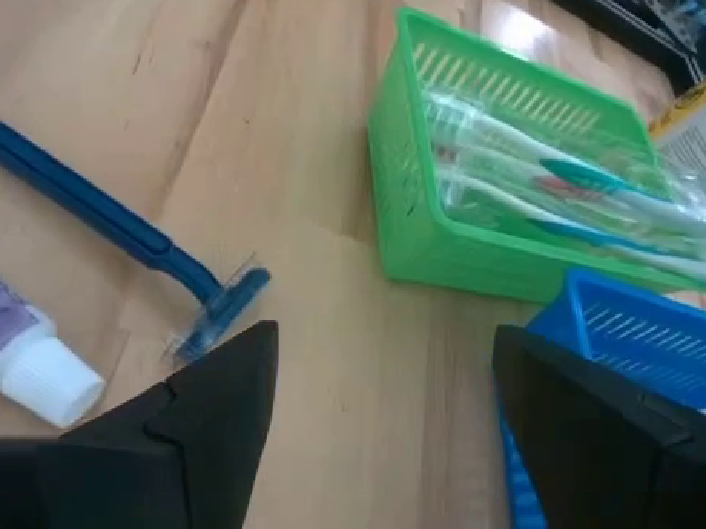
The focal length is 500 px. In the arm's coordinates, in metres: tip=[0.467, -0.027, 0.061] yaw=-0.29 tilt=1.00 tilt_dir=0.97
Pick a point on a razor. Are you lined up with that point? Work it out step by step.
Razor: pixel (109, 224)
Going straight down, the gripper lands at: (288, 418)
Gap right in the image ≈ -0.067 m
Gap up in the image ≈ 0.047 m
Image right, in the arm's axes = (cos(yaw), sin(yaw)) = (cos(-0.29), sin(-0.29)) = (0.958, -0.286)
Image up, in the arm's axes = (-sin(yaw), cos(yaw)) = (0.286, 0.958)
Move = gap right × image right + gap up × image up = -0.067 × (0.958, -0.286) + 0.047 × (0.286, 0.958) = (-0.051, 0.064) m
Target = tip + move = (0.467, -0.027) + (-0.051, 0.064) = (0.416, 0.037) m
Length of the move = √((-0.051)² + 0.064²) = 0.082 m
Lined up (within 0.02 m)? 0.082 ≥ 0.02, so no
